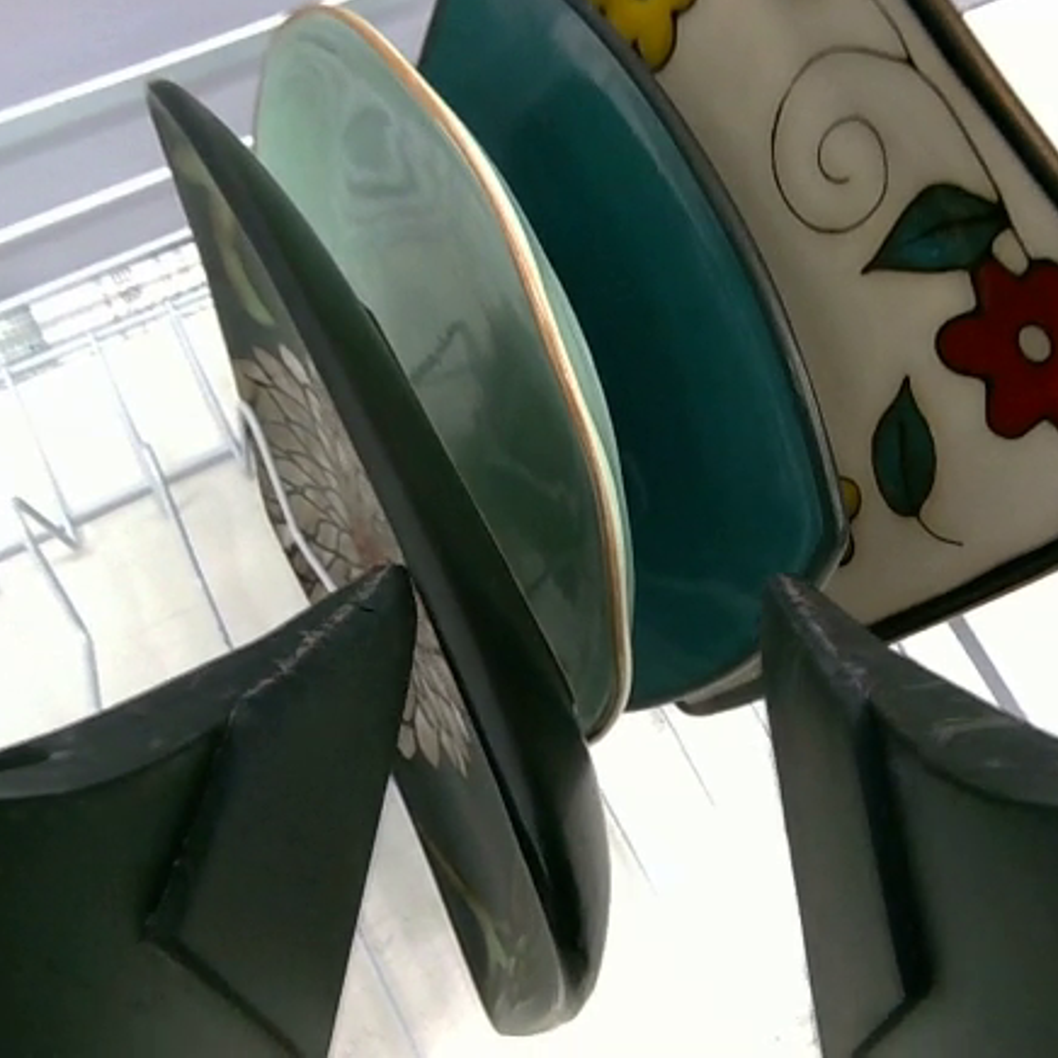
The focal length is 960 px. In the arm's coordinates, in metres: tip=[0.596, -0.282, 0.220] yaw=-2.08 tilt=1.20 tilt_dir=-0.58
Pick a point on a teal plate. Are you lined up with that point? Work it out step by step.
Teal plate: pixel (370, 154)
Where the gripper would land if lowered straight down: (509, 698)
Offset right in the picture ≈ -0.042 m
Offset up in the picture ≈ 0.093 m
Picture right, in the arm's axes = (cos(yaw), sin(yaw)) = (cos(-2.08), sin(-2.08)) = (-0.487, -0.873)
Picture up, in the arm's axes = (-sin(yaw), cos(yaw)) = (0.873, -0.487)
Move = offset right × picture right + offset up × picture up = -0.042 × (-0.487, -0.873) + 0.093 × (0.873, -0.487) = (0.102, -0.009) m
Goal = tip + move = (0.596, -0.282) + (0.102, -0.009) = (0.698, -0.291) m
Distance to move = √(0.102² + (-0.009)²) = 0.102 m
Lined up (within 0.02 m)? 0.102 ≥ 0.02, so no
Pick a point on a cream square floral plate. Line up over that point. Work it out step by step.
Cream square floral plate: pixel (1020, 404)
Where the gripper would land if lowered straight down: (509, 698)
Offset right in the picture ≈ 0.090 m
Offset up in the picture ≈ 0.044 m
Picture right, in the arm's axes = (cos(yaw), sin(yaw)) = (cos(-2.08), sin(-2.08)) = (-0.487, -0.873)
Picture up, in the arm's axes = (-sin(yaw), cos(yaw)) = (0.873, -0.487)
Move = offset right × picture right + offset up × picture up = 0.090 × (-0.487, -0.873) + 0.044 × (0.873, -0.487) = (-0.005, -0.100) m
Goal = tip + move = (0.596, -0.282) + (-0.005, -0.100) = (0.591, -0.382) m
Distance to move = √((-0.005)² + (-0.100)²) = 0.100 m
Lined up already (within 0.02 m)? 0.100 ≥ 0.02, so no
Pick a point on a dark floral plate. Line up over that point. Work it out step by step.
Dark floral plate: pixel (299, 311)
Where the gripper would land if lowered straight down: (509, 698)
Offset right in the picture ≈ -0.047 m
Offset up in the picture ≈ 0.045 m
Picture right, in the arm's axes = (cos(yaw), sin(yaw)) = (cos(-2.08), sin(-2.08)) = (-0.487, -0.873)
Picture up, in the arm's axes = (-sin(yaw), cos(yaw)) = (0.873, -0.487)
Move = offset right × picture right + offset up × picture up = -0.047 × (-0.487, -0.873) + 0.045 × (0.873, -0.487) = (0.062, 0.019) m
Goal = tip + move = (0.596, -0.282) + (0.062, 0.019) = (0.658, -0.263) m
Distance to move = √(0.062² + 0.019²) = 0.065 m
Lined up already (within 0.02 m)? 0.065 ≥ 0.02, so no
